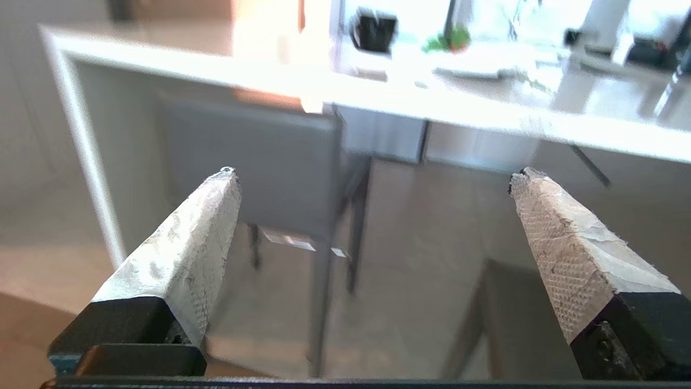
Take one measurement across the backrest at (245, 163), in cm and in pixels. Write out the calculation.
True size ≈ 32.6 cm
Endpoints: (168, 152), (338, 178)
Size in pixels = √((338 − 168)² + (178 − 152)²) = 172 px
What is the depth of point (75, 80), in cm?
70.0
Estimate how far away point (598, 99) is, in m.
0.662
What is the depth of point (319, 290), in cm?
75.7
